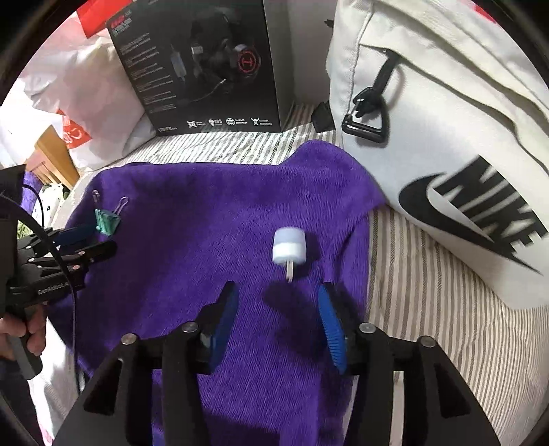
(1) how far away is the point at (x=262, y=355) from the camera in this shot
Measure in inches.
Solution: 4.9 in.
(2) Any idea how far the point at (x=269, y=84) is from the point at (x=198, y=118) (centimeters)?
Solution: 11.4 cm.
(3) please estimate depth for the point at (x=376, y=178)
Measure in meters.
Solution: 0.146 m.
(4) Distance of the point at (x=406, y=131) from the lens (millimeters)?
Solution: 104 mm.
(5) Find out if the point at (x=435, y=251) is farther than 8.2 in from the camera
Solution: Nope.
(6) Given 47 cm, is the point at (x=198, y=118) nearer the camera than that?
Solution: Yep.
